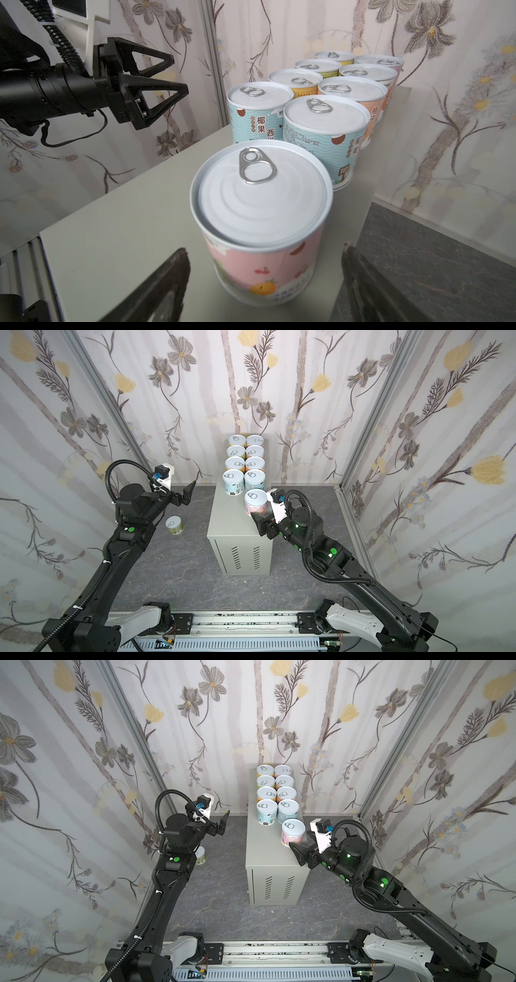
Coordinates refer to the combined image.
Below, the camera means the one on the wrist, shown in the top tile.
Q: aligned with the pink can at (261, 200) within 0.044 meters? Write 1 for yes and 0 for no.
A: 1
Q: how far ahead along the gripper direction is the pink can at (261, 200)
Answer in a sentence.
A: Projected onto the approach axis, the distance from the fingertips to the pink can at (261, 200) comes to 0.011 meters.
